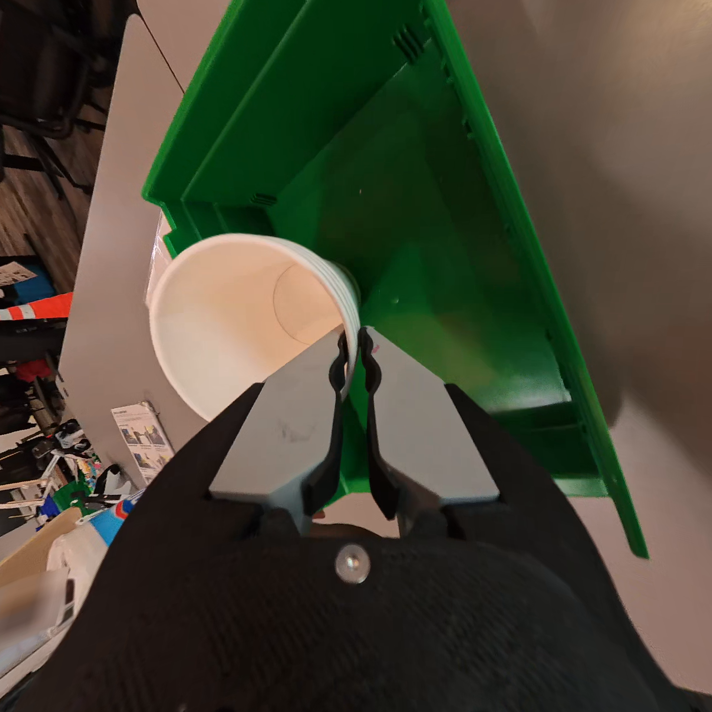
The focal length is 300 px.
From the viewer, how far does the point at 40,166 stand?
227.0 cm

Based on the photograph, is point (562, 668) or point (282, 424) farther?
point (282, 424)

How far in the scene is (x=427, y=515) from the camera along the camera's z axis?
0.197ft

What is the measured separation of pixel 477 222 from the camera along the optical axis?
196mm

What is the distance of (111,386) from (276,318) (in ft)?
2.60

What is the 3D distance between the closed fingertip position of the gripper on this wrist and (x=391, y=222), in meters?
0.12

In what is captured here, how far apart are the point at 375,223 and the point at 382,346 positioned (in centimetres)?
15.5

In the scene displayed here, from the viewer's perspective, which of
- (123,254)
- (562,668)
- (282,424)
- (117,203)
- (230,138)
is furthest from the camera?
(123,254)

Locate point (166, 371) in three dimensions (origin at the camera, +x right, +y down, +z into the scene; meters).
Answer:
(-0.096, 0.008, 0.151)

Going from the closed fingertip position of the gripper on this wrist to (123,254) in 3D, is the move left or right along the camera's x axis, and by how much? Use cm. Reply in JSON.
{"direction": "left", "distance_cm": 37.7}

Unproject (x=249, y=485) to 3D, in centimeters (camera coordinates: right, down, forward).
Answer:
(-2.3, 2.9, 6.6)

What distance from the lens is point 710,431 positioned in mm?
168

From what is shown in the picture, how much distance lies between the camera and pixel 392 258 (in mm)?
236

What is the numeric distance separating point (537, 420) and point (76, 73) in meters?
1.68

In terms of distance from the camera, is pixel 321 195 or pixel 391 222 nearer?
pixel 391 222

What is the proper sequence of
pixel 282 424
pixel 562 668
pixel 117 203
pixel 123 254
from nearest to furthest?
pixel 562 668 < pixel 282 424 < pixel 117 203 < pixel 123 254

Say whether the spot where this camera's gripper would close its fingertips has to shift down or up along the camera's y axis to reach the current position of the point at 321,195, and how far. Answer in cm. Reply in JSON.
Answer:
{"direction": "up", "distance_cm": 12.0}

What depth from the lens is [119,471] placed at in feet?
3.10

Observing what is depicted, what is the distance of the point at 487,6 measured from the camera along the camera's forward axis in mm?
163

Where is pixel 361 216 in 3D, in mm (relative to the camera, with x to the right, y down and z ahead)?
(4, -112, 239)

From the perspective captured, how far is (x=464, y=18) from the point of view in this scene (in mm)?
170

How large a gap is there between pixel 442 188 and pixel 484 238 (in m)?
0.04

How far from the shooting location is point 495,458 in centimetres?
7.2

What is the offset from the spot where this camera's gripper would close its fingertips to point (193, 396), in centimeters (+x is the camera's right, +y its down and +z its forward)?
(-8.4, 3.5, 0.2)

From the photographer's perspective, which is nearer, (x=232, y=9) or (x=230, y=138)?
(x=232, y=9)

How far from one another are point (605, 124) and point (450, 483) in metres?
0.20
